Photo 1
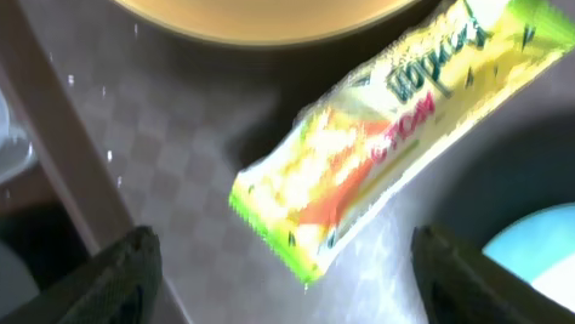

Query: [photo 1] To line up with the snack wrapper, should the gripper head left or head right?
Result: right
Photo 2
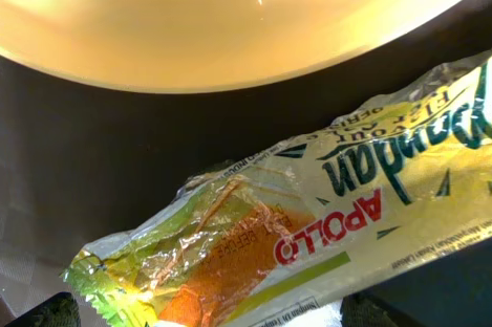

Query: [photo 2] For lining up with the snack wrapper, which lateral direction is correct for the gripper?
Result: right
